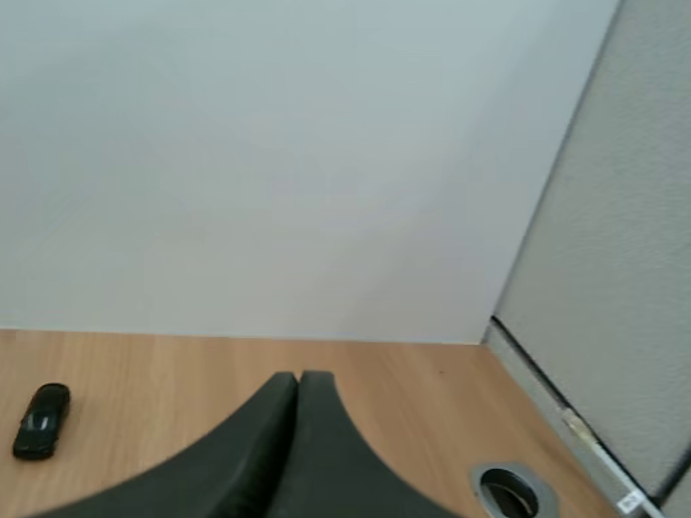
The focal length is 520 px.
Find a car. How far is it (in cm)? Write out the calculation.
Pixel: (41, 421)
Edges: (29, 459), (55, 383)
Span in pixels = sqrt((55 - 29)**2 + (459 - 383)**2) = 80 px
Actual span ~ 6.3 cm
Distance = focal length * actual span / span in pixels = 520 * 6.3 / 80 = 41.0 cm
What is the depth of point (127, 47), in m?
0.409
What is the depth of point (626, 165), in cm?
49.0
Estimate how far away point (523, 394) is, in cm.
60.7
